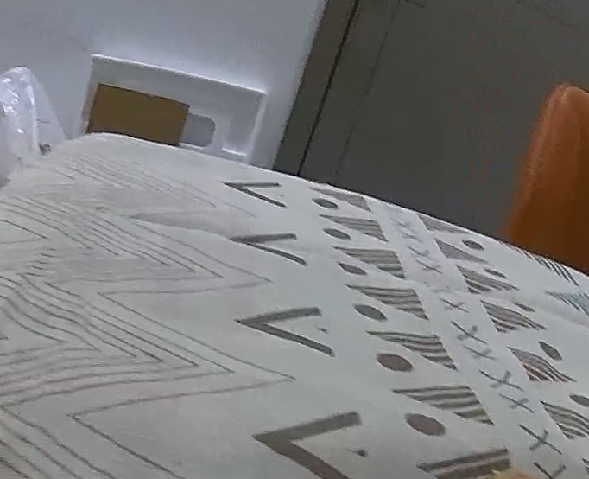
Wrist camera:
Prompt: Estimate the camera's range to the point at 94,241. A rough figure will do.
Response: 12 in

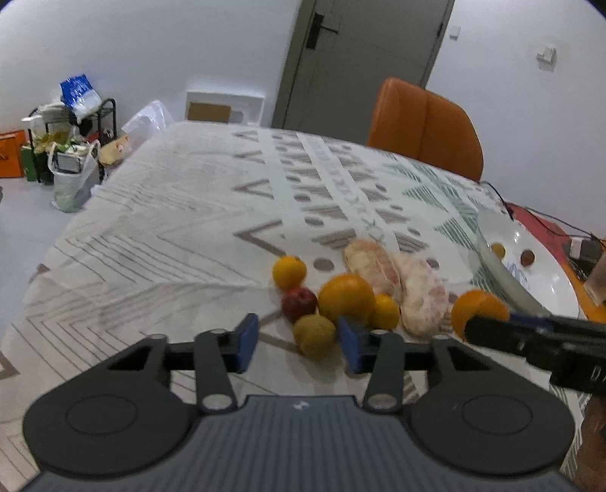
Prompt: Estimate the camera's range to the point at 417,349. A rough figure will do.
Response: 4 in

